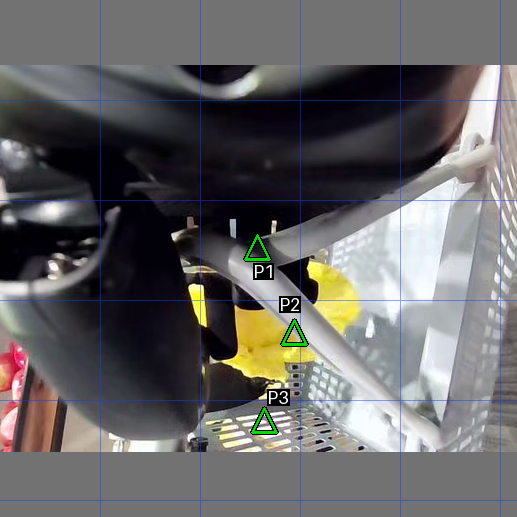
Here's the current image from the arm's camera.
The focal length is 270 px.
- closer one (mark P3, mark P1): mark P1
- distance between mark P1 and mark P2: 0.030 metres
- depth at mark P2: 0.087 metres
